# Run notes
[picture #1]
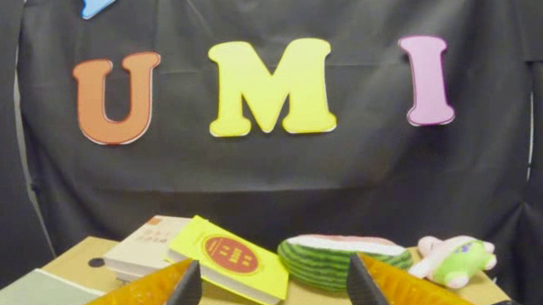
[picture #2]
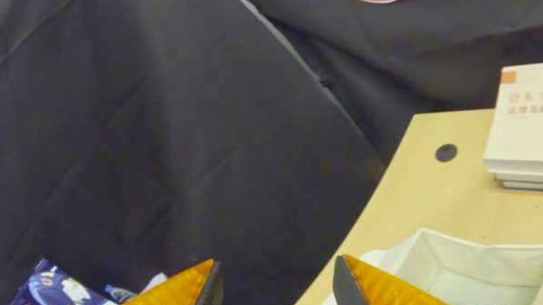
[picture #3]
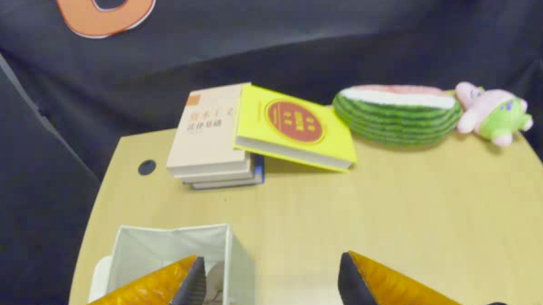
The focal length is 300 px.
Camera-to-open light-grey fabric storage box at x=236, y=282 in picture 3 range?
Close to 14.5 in.
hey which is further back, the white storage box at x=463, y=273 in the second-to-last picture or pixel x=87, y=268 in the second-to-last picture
Pixel x=87, y=268 in the second-to-last picture is more distant.
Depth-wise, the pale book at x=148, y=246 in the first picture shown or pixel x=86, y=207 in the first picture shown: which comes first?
The pale book at x=148, y=246 in the first picture shown is the nearer one.
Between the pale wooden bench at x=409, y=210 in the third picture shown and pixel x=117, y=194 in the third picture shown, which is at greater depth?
Pixel x=117, y=194 in the third picture shown.
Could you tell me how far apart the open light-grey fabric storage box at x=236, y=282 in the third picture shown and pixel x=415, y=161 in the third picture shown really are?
roughly 19.4 in
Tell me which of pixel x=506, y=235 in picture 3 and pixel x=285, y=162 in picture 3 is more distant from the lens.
Farther: pixel x=285, y=162 in picture 3
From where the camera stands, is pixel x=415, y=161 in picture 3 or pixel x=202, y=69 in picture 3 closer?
Pixel x=415, y=161 in picture 3 is the nearer one.
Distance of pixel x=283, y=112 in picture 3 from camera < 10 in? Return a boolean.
False
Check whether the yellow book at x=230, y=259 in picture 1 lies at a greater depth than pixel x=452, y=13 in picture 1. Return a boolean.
False
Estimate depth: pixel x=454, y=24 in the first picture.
The depth is 29.8 in.
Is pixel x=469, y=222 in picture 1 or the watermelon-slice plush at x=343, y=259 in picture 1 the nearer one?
Closer: the watermelon-slice plush at x=343, y=259 in picture 1
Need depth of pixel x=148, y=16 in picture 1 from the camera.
Depth: 31.0 in.
